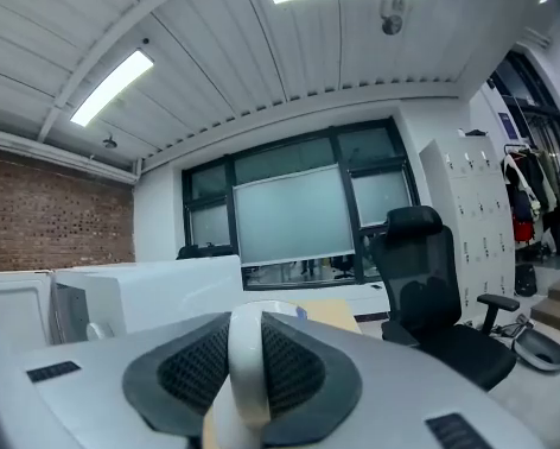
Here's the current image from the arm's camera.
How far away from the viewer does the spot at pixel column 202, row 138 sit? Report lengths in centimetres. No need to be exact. 253cm or so.
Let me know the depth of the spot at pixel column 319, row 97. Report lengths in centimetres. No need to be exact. Approximately 221cm.
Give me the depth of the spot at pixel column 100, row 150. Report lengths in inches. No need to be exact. Roughly 78in.
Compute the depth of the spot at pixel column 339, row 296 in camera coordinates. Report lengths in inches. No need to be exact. Roughly 89in from the viewpoint.
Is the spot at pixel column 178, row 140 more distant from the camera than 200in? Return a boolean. False
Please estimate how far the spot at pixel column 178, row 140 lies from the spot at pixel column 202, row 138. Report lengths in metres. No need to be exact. About 0.45m, straight-line.
